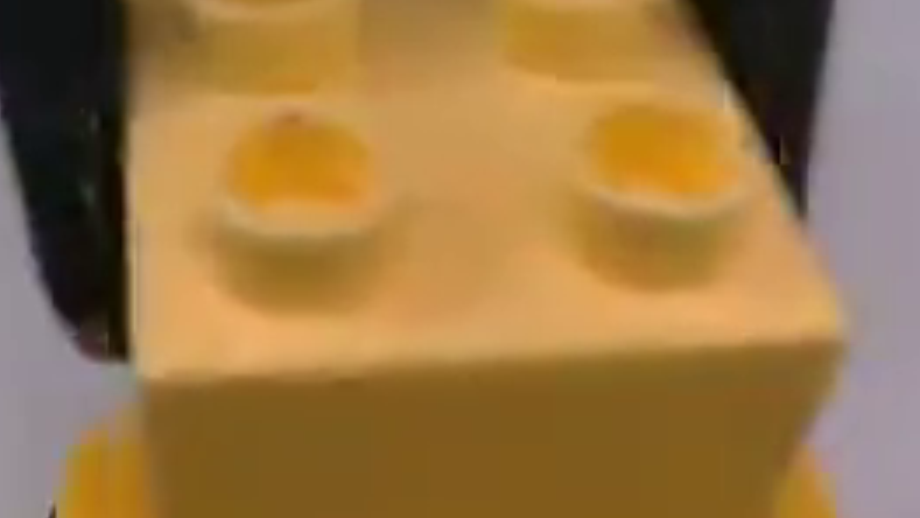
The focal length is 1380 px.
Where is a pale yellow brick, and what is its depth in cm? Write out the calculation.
Location: (456, 267)
Endpoints: (126, 283), (810, 243)
Size in the image = √((810 - 126)² + (283 - 243)²) = 685 px
Physical size ≈ 3.2 cm
Depth = focal length · physical size / size in the image = 1380 · 3.2 / 685 = 6.4 cm
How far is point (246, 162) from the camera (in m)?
0.065
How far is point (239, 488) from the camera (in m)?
0.065
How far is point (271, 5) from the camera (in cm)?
7.5
